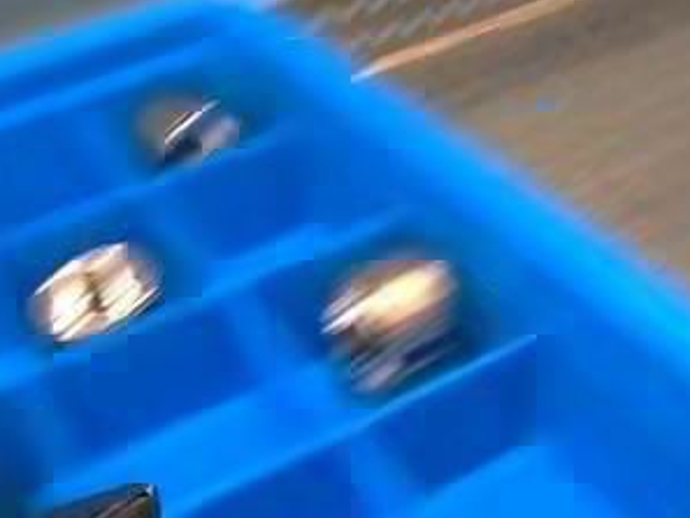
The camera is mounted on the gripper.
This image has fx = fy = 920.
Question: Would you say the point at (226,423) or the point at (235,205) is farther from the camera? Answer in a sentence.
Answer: Between the point at (226,423) and the point at (235,205), the greater distance from the camera belongs to the point at (235,205).

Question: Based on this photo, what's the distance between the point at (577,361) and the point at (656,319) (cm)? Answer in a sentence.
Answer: The direct distance between the point at (577,361) and the point at (656,319) works out to 2.3 cm.

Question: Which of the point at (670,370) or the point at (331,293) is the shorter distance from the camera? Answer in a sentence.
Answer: In this photo, of the point at (670,370) and the point at (331,293), the one closer to the camera is the point at (670,370).

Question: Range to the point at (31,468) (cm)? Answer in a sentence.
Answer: The camera is separated from the point at (31,468) by 20.9 cm.

